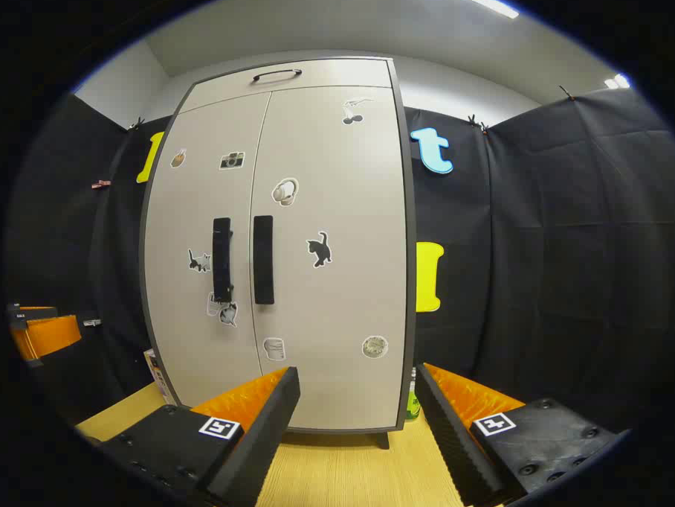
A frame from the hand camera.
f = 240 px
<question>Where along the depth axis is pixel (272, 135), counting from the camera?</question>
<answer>about 372 mm</answer>
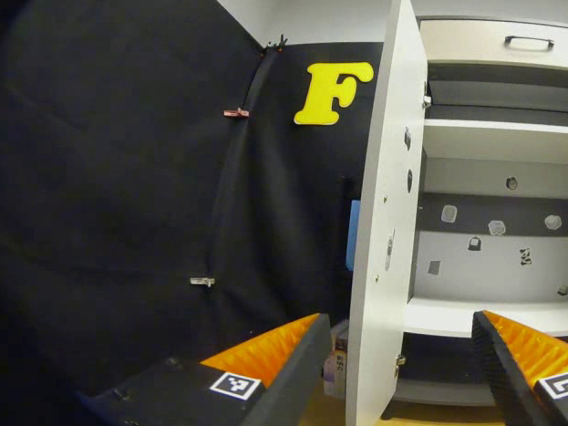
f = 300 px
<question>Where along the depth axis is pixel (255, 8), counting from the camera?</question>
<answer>about 1450 mm</answer>
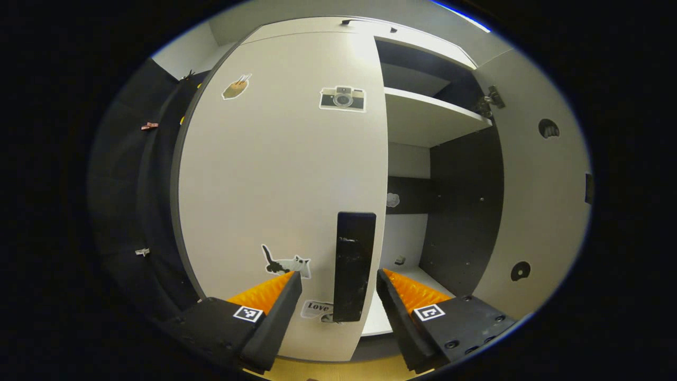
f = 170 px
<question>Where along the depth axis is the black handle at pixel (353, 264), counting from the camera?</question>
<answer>about 128 mm</answer>
